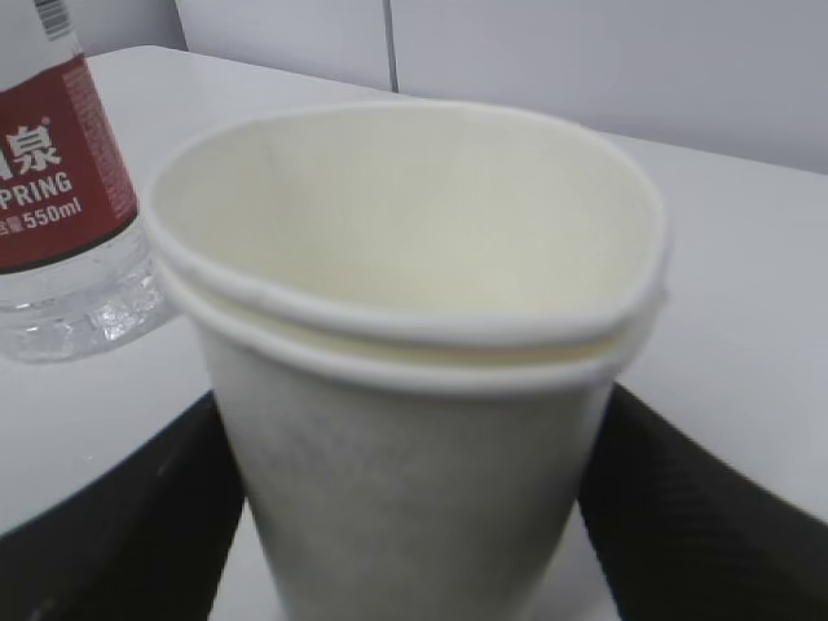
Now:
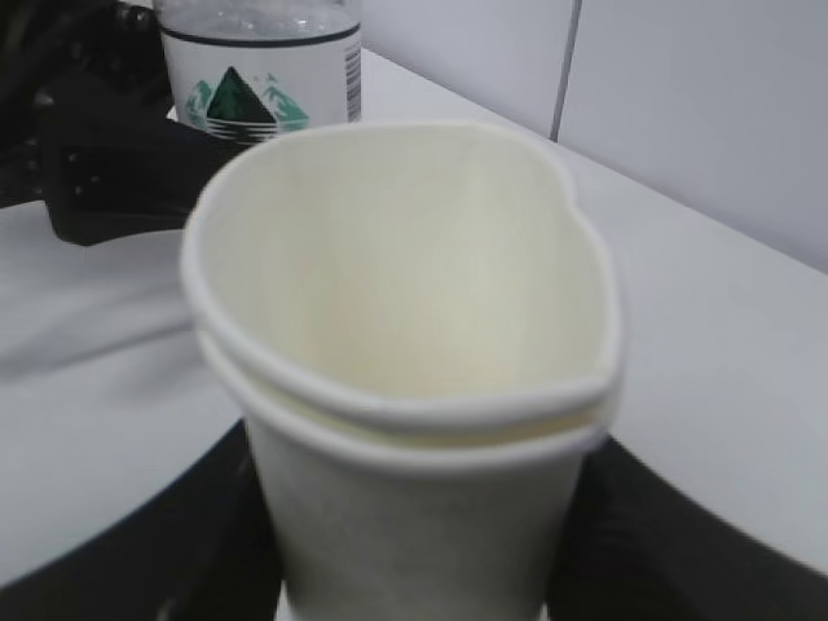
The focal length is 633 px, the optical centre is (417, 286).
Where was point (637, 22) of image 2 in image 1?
out of view
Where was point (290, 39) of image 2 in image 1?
out of view
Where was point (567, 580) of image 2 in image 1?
on the gripper
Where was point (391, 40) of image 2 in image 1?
[210, 40]
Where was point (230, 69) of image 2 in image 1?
out of view
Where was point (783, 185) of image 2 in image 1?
[601, 77]
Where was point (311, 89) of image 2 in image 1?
out of view
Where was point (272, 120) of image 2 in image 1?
out of view
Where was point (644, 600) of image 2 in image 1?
on the gripper
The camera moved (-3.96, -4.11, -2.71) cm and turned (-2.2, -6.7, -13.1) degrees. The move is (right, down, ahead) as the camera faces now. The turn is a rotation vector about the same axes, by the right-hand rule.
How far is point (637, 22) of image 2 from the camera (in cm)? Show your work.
Same point in image 1: out of view, so can't triangulate
Depth ≈ 40.5 cm
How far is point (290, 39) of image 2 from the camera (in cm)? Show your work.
Same point in image 1: out of view, so can't triangulate
Depth ≈ 18.8 cm
